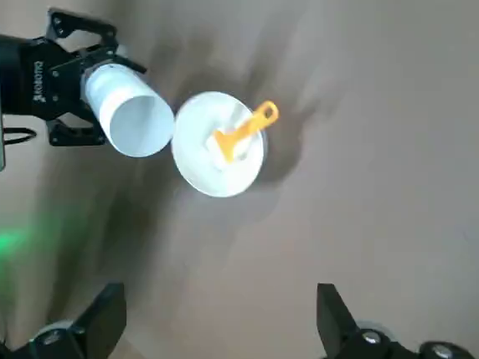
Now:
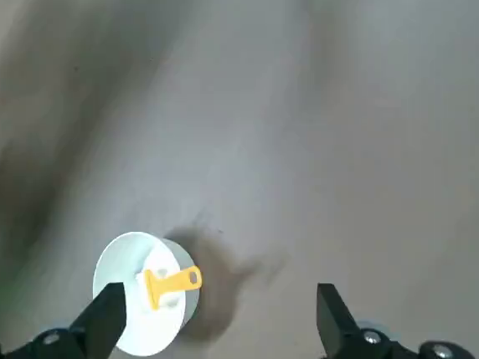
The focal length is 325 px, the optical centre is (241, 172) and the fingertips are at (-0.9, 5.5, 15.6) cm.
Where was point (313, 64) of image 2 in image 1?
out of view
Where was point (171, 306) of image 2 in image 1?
[241, 159]
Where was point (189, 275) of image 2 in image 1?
[264, 112]
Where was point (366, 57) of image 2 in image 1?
out of view
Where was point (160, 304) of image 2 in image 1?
[233, 156]
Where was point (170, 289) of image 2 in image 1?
[243, 137]
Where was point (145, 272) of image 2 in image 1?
[215, 134]
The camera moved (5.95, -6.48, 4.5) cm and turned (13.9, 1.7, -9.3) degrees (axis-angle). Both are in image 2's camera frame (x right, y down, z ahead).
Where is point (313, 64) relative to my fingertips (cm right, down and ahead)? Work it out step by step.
In image 1: out of view, so can't triangulate
Depth by eye ≈ 31.5 cm
Right of the camera = (x - centre x) · depth / focal length = (313 - 241) · 31.5 / 325 = 7.0 cm
Down from the camera = (y - centre y) · depth / focal length = (64 - 172) · 31.5 / 325 = -10.5 cm
From the fingertips = (right, down, depth) - fingertips = (7.0, -10.5, 31.5) - (-0.9, 5.5, 15.6) = (7.9, -16.0, 15.9) cm
Between the fingers? no
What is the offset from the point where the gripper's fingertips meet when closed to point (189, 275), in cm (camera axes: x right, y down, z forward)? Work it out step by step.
In image 1: (264, 112)
Lens distortion: small
Without the rotation = (264, 112) rotated by (-13.9, -1.7, 9.3) degrees = (257, 195)
Parallax in y = 195 - 275 = -80 px
Pixels from centre = 195 - 172 = 23 px
Depth = (focal length · move down - pixels from centre · move ahead) / parallax = (325 · (-6.48) - 23 · 4.5) / (-80) = (-2106 - 103.5) / (-80) = -2209.5 / (-80) = 27.6 cm
Right of the camera = (x - centre x) · depth / focal length = (189 - 241) · 27.6 / 325 = -4.4 cm
Down from the camera = (y - centre y) · depth / focal length = (275 - 172) · 27.6 / 325 = 8.7 cm
From the fingertips = (right, down, depth) - fingertips = (-4.4, 8.7, 27.6) - (-0.9, 5.5, 15.6) = (-3.5, 3.2, 12.0) cm
Between the fingers? no
